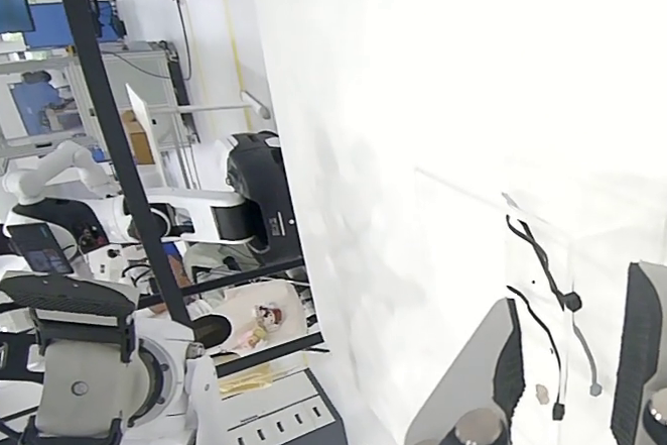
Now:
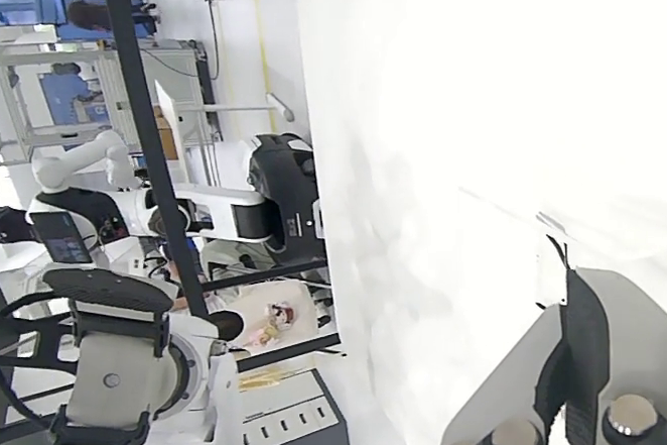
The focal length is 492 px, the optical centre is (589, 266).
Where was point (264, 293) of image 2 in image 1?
[250, 294]
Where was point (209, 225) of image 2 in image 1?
[189, 229]
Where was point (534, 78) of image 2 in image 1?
[487, 52]
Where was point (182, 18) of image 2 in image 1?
[151, 19]
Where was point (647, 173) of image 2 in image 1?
[604, 144]
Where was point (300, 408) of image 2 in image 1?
[295, 408]
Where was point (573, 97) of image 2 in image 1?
[527, 69]
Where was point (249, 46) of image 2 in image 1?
[220, 44]
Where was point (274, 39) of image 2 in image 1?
[245, 36]
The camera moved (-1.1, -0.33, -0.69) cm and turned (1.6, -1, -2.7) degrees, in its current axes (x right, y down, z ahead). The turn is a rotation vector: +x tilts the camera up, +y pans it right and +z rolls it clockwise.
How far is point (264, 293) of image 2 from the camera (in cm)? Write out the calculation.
In image 1: (250, 294)
Lens distortion: too large to triangulate
Depth by eye ≈ 174.3 cm
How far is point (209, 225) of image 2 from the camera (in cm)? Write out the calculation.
In image 1: (189, 229)
Lens distortion: too large to triangulate
Depth by eye ≈ 197.2 cm
